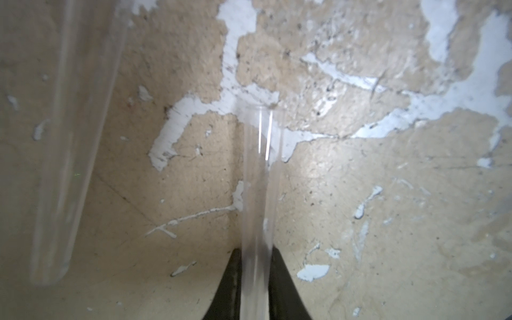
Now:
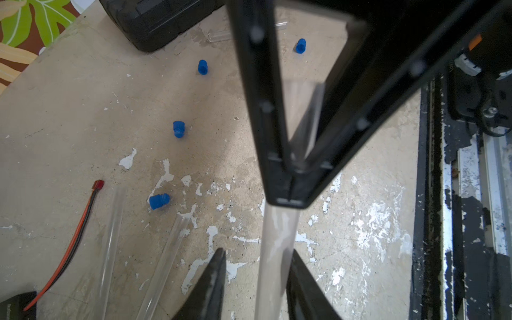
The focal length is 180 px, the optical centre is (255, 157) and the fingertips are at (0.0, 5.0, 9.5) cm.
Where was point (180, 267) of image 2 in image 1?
[140, 108]
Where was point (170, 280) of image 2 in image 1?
[116, 135]
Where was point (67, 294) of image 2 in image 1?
out of view
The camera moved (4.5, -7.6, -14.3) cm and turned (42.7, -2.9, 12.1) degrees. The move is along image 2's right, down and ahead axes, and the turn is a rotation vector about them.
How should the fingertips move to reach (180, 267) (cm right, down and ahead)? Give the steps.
In image 1: (140, 108)
Lens distortion: small
With the camera's turn undone = (140, 108) rotated by (-42.7, 2.9, -12.1) degrees = (145, 278)
Disparity in x = 145 - 180 = -35 px
Pixels from centre = 145 - 255 = -110 px
Depth = (focal length × move right - pixels from centre × move ahead) / disparity = (180 × 4.5 - (-110) × (-14.3)) / (-35) = (810 - 1573) / (-35) = -763 / (-35) = 21.8 cm
Right of the camera ≈ -9.0 cm
Down from the camera ≈ 12.6 cm
From the fingertips = (right, down, depth) - fingertips = (-9.0, 12.6, 21.8) - (0.0, 5.0, 9.5) = (-9.0, 7.6, 12.3) cm
Would the fingertips close on that exact spot? no
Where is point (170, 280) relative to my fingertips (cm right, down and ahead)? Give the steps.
In image 1: (116, 135)
Lens distortion: small
With the camera's turn undone = (116, 135) rotated by (-42.7, 2.9, -12.1) degrees = (107, 325)
Disparity in x = 107 - 170 = -63 px
Pixels from centre = 107 - 255 = -148 px
Depth = (focal length × move right - pixels from centre × move ahead) / disparity = (180 × 4.5 - (-148) × (-14.3)) / (-63) = (810 - 2116.4) / (-63) = -1306.4 / (-63) = 20.7 cm
Right of the camera ≈ -9.8 cm
Down from the camera ≈ 13.3 cm
From the fingertips = (right, down, depth) - fingertips = (-9.8, 13.3, 20.7) - (0.0, 5.0, 9.5) = (-9.8, 8.3, 11.2) cm
Would the fingertips close on that exact spot? no
